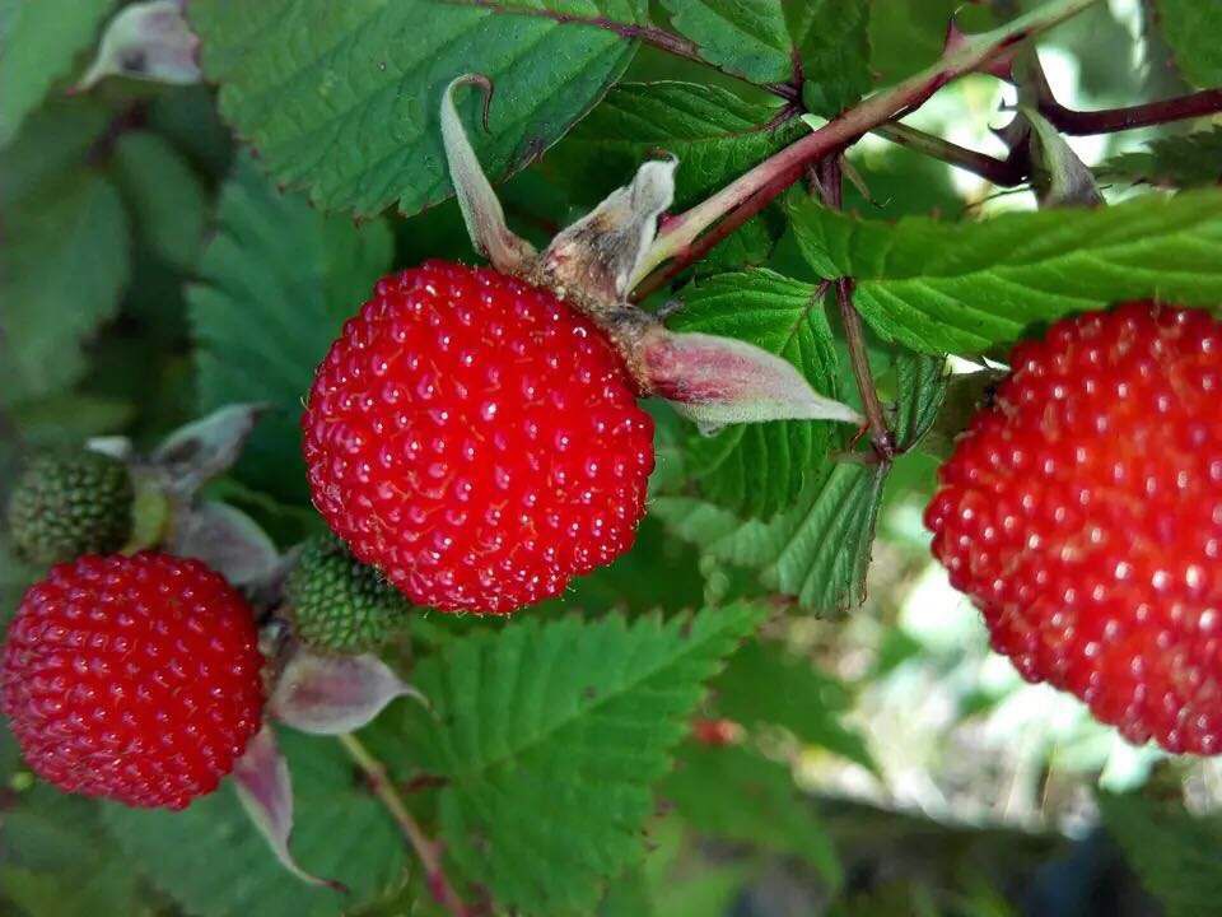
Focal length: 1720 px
So how long's the dried sepal at (728, 382)? Roughly 0.013 m at its longest.
Estimate the red raspberry fruit at (475, 440)'s real width, not how big it looks in the image. My estimate is 0.020 m.
Tell me the distance from the viewpoint to the red raspberry fruit at (475, 440). It's 0.095 m away.
What does the dried sepal at (728, 382) measure across? Close to 0.005 m.
How far off is the dried sepal at (728, 382) from the red raspberry fruit at (475, 440)? Close to 0.015 m.
